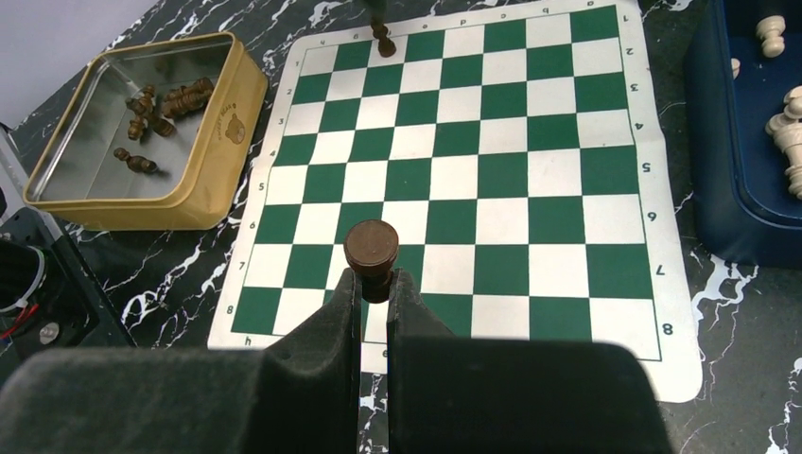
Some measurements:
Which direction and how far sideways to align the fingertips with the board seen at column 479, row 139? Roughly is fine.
7 cm right, approximately.
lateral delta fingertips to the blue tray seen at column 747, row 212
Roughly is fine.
For the blue tray: 19 cm right.
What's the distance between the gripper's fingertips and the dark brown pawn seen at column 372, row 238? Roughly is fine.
3 cm, roughly.
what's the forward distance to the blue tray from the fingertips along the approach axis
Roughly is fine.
6 cm more.
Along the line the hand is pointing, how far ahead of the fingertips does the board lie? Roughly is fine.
Roughly 18 cm.
